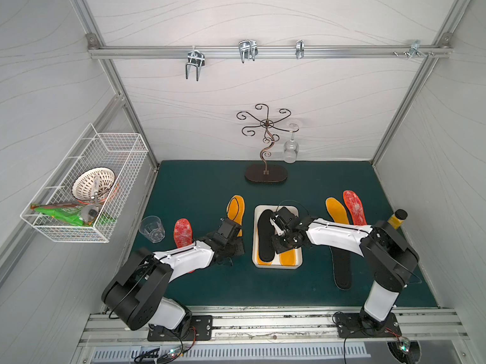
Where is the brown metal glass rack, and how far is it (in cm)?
(256, 174), 117.6 cm
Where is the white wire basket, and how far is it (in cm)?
(84, 197), 65.6 cm
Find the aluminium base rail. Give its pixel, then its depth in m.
(321, 326), 0.769 m
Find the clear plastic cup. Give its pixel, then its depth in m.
(151, 226), 0.957 m
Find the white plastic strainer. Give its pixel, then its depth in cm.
(94, 184), 65.3 cm
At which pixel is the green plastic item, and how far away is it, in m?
(73, 213), 0.562 m
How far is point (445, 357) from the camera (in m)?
0.709
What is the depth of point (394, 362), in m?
0.699
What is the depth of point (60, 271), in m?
0.660
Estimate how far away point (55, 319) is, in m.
0.641
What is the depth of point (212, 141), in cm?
117.8
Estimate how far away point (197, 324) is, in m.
0.754
